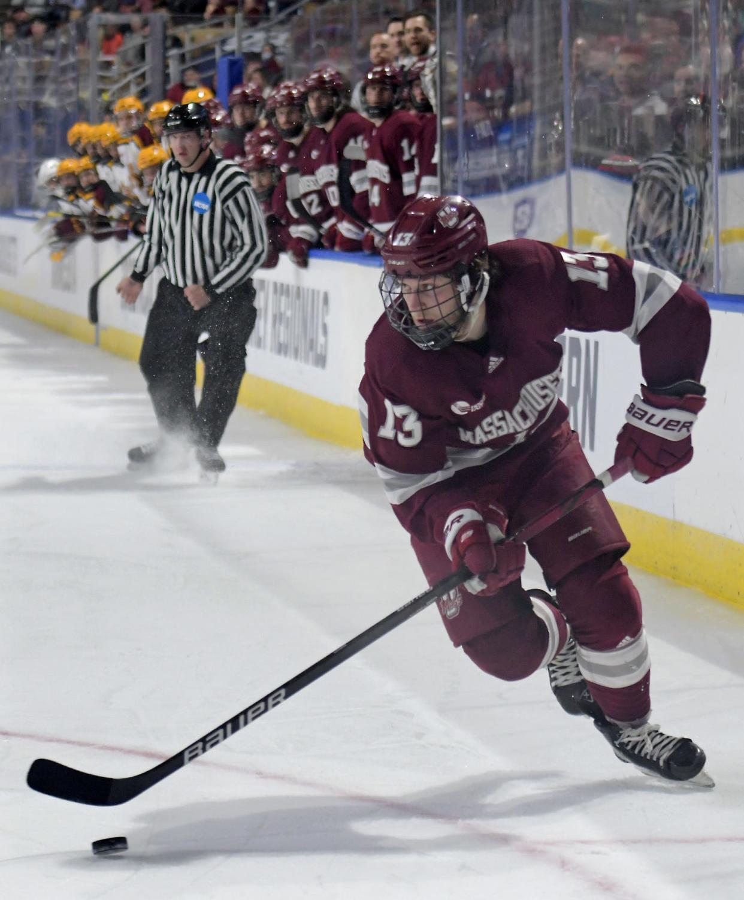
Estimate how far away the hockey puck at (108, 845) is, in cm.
475.0
